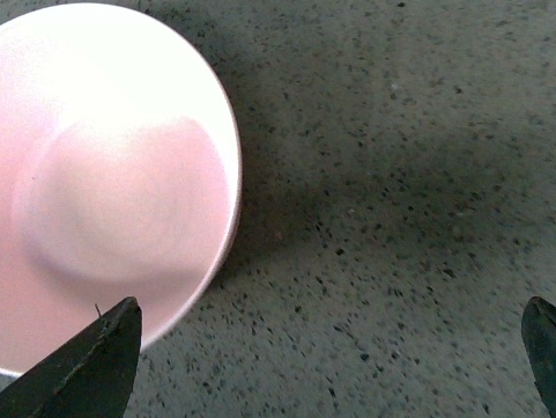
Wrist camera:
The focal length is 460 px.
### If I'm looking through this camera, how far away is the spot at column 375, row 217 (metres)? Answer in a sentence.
In this image, the depth of the spot at column 375, row 217 is roughly 0.170 metres.

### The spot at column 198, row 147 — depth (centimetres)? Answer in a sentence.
The spot at column 198, row 147 appears at a camera distance of 18.6 centimetres.

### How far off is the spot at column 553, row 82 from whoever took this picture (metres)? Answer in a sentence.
Looking through the camera, the spot at column 553, row 82 is about 0.168 metres away.

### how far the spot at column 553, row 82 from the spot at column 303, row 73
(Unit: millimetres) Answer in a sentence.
The real-world distance between the spot at column 553, row 82 and the spot at column 303, row 73 is approximately 95 millimetres.

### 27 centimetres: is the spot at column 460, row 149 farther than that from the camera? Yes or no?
no

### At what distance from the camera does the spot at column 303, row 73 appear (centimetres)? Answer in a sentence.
The camera sees the spot at column 303, row 73 at a depth of 18.5 centimetres.

